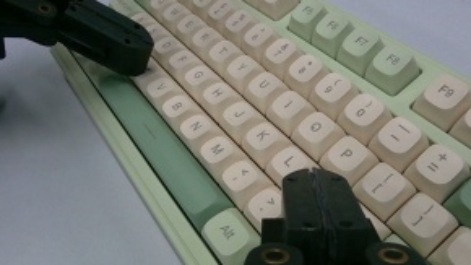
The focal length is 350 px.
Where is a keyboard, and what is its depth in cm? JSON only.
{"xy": [276, 90], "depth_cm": 16.8}
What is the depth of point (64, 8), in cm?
17.0
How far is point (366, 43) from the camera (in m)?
0.163
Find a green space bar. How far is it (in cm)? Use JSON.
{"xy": [200, 197], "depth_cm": 14.7}
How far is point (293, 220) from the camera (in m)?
0.080
